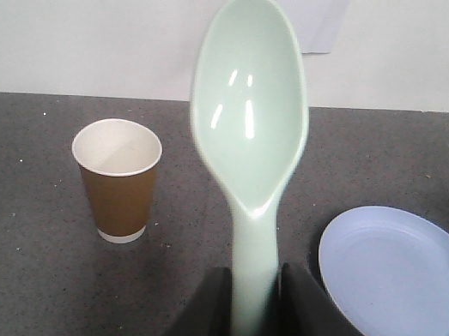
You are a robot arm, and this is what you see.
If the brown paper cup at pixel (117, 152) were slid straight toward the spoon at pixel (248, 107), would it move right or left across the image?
right
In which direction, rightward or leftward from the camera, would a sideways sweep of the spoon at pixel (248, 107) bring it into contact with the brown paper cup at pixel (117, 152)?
leftward
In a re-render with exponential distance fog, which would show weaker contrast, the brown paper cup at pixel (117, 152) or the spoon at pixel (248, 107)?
the brown paper cup
